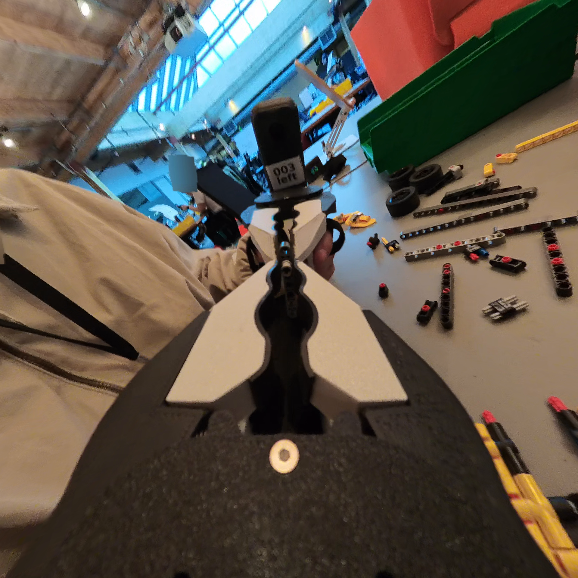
Give an estimate of the distance between point (257, 414) and point (334, 276). Answer in centimetres.
=> Best guess: 20.6cm.
Would you say point (257, 414) sits under 17cm away from the camera? Write 1 for yes and 0 for no.
=> 0
Let me know the depth of point (21, 334). Answer in centimetres.
=> The depth is 22.1cm.
Check which of point (564, 125) and point (501, 237) is farther from the camera.
=> Looks like point (564, 125).
How far into the scene is point (334, 276), counting from the camera? Answer in centimetres.
=> 34.8cm or so.
